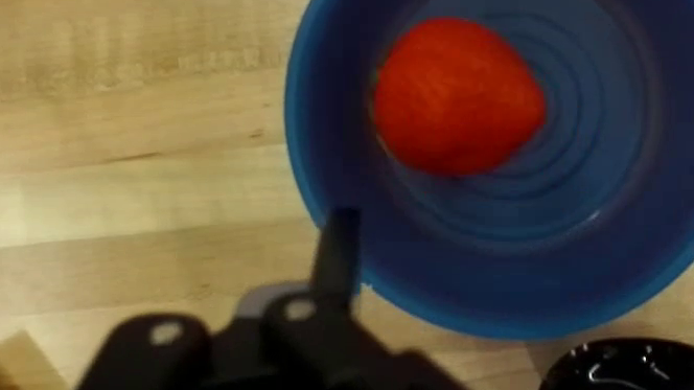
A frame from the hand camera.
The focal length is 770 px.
(1) will need to grip the strawberry, how wide is it
1: 9.1 centimetres
2: 4.8 centimetres
Solution: 2
(2) What's the distance from my viewpoint to the strawberry?
1: 36.7 centimetres
2: 21.2 centimetres
3: 12.3 centimetres
4: 63.5 centimetres
Solution: 2
